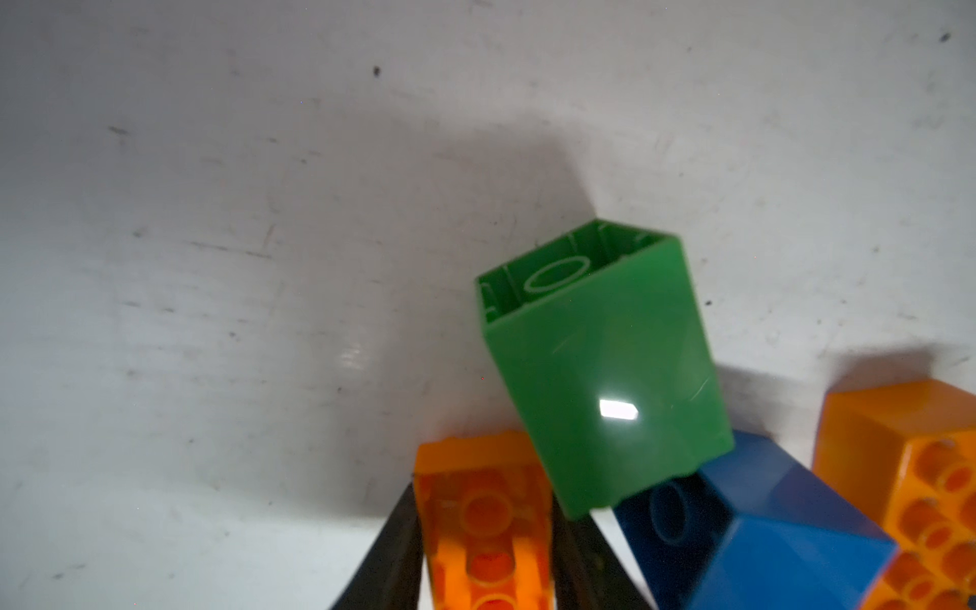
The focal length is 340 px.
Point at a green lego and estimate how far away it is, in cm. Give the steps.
Location: (591, 323)
Edges: (512, 400), (701, 323)
Size in the image = √((701 - 512)² + (400 - 323)²) = 204 px
Actual size ≈ 3.1 cm
Distance from the camera = focal length · actual size / size in the image = 340 · 3.1 / 204 = 5.2 cm
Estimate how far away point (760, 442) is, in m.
0.093
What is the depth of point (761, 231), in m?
0.081
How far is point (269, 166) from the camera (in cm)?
7.1
